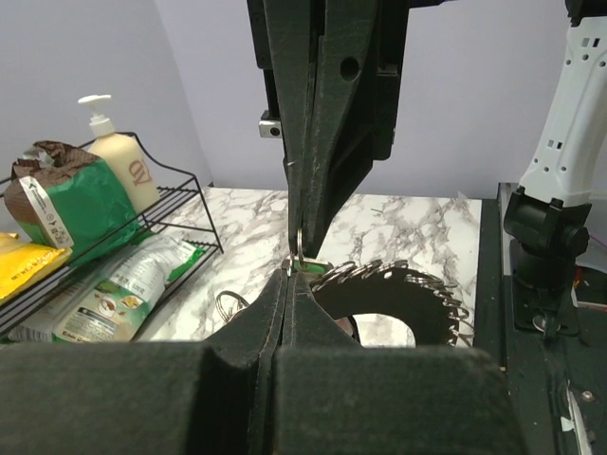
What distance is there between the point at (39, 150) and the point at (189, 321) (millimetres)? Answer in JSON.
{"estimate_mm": 317}
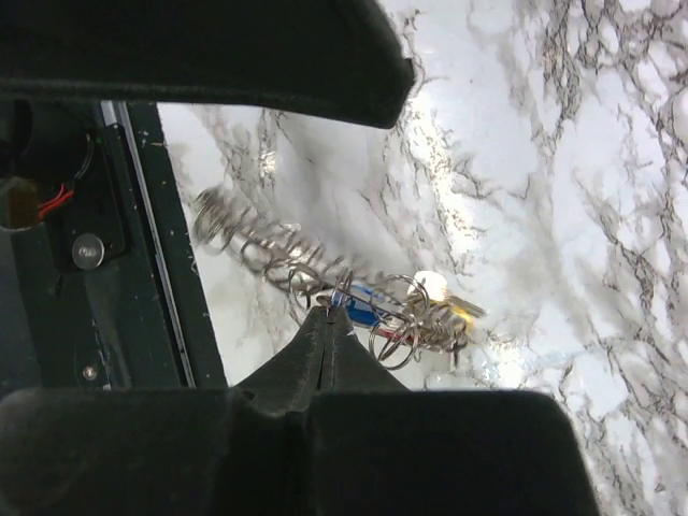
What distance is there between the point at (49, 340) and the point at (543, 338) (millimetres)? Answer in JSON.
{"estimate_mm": 393}
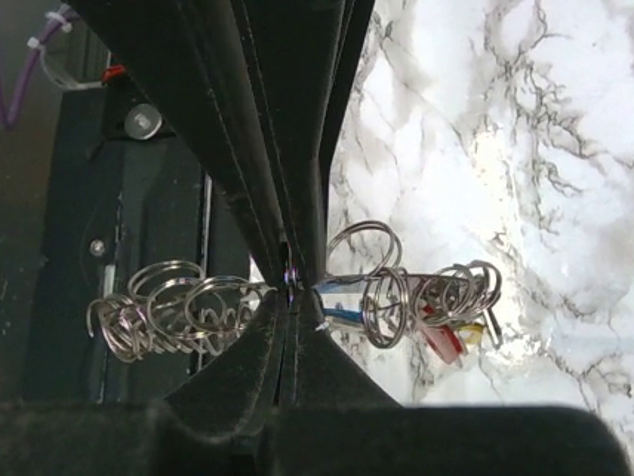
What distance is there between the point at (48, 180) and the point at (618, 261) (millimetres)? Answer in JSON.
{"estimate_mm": 408}
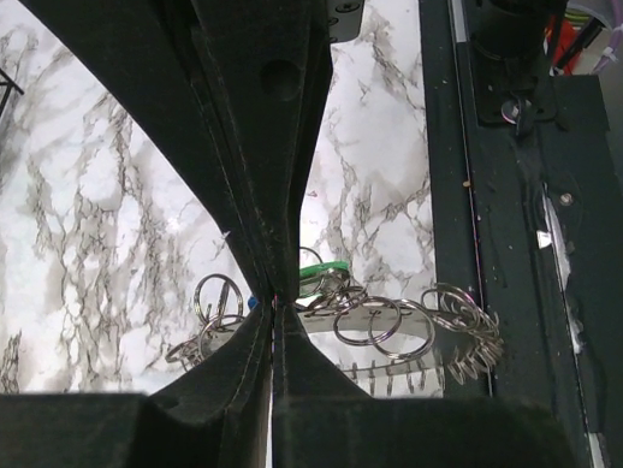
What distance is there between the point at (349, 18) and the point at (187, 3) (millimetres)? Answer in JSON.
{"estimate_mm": 64}
